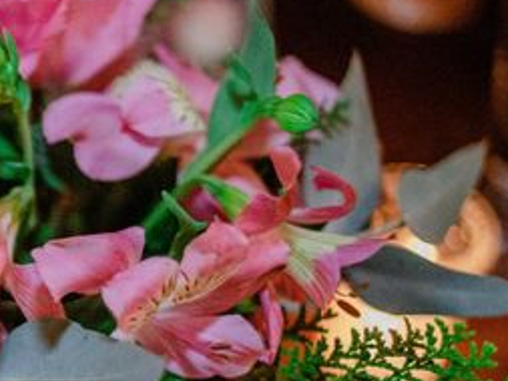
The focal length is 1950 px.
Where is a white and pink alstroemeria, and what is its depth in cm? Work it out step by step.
Pixel: (203, 303)
Endpoints: (119, 325), (286, 261)
Span in pixels = √((286 - 119)² + (325 - 261)²) = 179 px
Actual span ≈ 5.0 cm
Depth = focal length · actual span / span in pixels = 1950 · 5.0 / 179 = 54.5 cm
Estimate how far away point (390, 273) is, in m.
0.606
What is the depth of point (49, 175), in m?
0.623
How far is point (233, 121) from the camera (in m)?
0.607
